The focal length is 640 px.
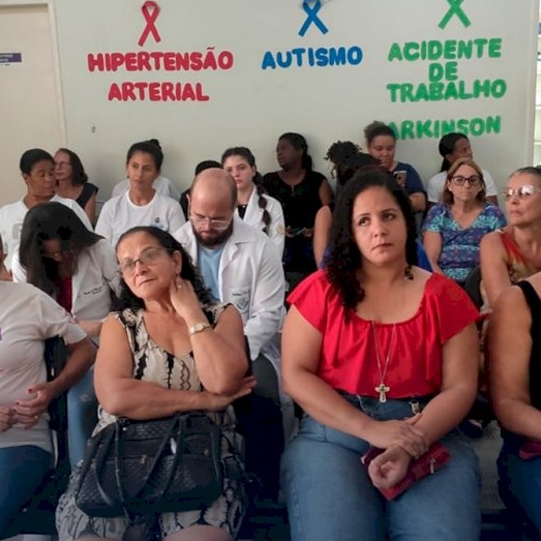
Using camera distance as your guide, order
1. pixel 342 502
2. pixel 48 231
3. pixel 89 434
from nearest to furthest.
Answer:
pixel 342 502, pixel 89 434, pixel 48 231

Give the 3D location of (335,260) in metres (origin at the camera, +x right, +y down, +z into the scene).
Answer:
(0.18, -0.03, 1.74)

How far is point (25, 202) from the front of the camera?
12.2 ft

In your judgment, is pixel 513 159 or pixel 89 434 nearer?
pixel 89 434

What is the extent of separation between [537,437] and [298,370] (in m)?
0.61

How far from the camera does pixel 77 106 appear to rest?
4918 mm

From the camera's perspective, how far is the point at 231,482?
63.1 inches

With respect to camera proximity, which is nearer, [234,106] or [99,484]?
[99,484]

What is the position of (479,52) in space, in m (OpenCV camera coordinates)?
(1.51, -1.57, 4.58)

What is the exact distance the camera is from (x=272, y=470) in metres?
1.86

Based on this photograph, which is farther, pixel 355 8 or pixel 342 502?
pixel 355 8

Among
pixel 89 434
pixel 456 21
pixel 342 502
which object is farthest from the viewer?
pixel 456 21

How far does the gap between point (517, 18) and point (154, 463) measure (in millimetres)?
4240

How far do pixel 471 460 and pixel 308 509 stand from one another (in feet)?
1.40

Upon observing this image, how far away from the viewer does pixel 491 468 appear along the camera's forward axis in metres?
2.59

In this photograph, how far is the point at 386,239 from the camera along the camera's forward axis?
1684 mm

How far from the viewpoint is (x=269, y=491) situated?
1819mm

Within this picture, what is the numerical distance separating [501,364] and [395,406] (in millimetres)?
293

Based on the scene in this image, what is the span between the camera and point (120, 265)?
1.85m

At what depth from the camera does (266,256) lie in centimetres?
248

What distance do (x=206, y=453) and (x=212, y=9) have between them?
3914 mm

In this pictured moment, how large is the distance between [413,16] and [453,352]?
142 inches

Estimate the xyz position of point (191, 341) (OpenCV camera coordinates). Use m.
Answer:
(-0.21, 0.19, 1.73)
